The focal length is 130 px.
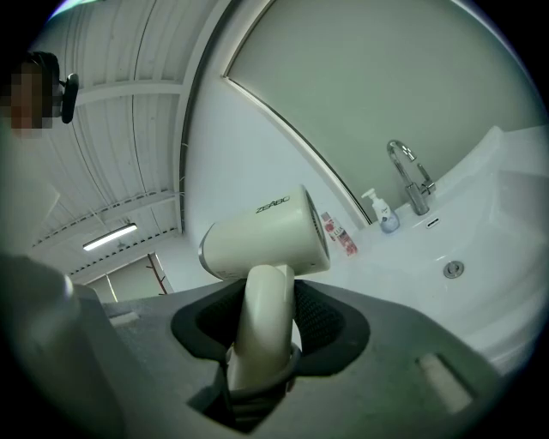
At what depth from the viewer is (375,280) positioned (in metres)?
0.276

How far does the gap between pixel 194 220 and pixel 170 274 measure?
221.4 centimetres

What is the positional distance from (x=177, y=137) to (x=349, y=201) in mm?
1920

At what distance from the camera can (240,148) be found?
83.5 cm

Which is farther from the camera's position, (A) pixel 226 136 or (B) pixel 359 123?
(A) pixel 226 136

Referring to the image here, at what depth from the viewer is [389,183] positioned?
0.486 meters

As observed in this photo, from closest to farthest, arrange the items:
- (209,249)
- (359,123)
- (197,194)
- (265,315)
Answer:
(265,315) < (209,249) < (359,123) < (197,194)

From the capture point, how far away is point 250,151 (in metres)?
0.783

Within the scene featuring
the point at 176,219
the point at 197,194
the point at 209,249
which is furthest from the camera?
the point at 176,219

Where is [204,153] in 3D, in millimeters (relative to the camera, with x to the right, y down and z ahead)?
(-732, -703, 1194)

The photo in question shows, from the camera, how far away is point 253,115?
2.184 feet

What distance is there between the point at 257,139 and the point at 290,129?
0.205 meters

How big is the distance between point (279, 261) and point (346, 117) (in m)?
0.762

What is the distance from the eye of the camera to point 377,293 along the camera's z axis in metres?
0.237

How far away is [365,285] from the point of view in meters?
0.289

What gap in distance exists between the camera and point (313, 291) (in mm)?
70

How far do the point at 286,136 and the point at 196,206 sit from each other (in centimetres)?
186.8

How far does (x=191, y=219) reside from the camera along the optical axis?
94.46 inches

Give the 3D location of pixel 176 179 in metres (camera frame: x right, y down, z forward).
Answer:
(-1.586, -0.645, 1.775)

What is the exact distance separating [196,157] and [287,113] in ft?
4.096

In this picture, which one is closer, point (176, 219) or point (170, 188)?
point (170, 188)

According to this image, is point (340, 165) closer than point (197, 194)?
Yes

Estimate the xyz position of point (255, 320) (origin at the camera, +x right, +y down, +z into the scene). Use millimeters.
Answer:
(-12, 64, 69)
